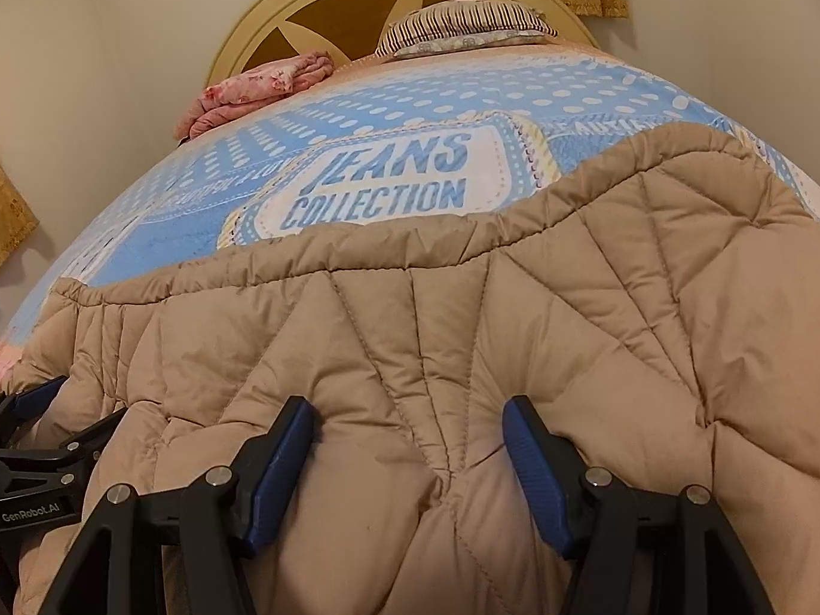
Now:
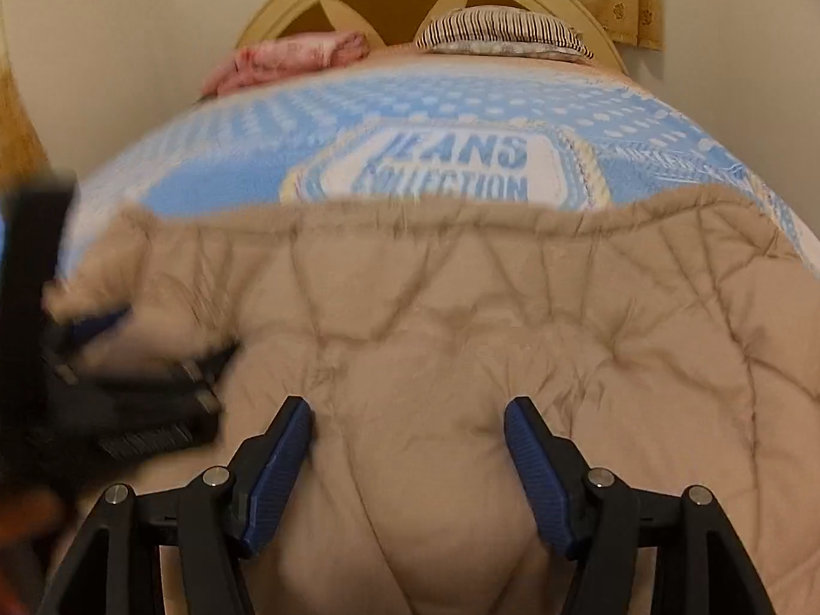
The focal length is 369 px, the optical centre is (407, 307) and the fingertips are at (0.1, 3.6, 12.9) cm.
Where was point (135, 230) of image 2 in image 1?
[67, 301]
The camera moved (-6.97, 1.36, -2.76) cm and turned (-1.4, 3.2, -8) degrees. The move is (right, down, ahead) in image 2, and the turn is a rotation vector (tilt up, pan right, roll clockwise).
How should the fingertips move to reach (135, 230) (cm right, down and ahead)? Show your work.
In image 1: (67, 301)
Lens distortion: too large to triangulate
Depth by eye ≈ 21.5 cm
Right of the camera ≈ -20.3 cm
Down from the camera ≈ -5.7 cm
Offset = (right, down, depth) − fingertips = (-20.3, -5.7, 21.5) − (0.1, 3.6, 12.9) = (-20.4, -9.3, 8.6) cm
Would the fingertips close on that exact spot? no
